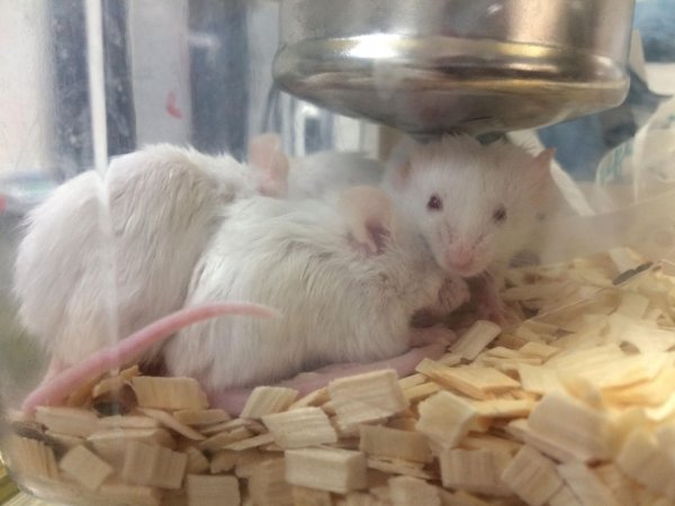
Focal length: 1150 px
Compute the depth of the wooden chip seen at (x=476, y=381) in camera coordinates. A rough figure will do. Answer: 10 inches.
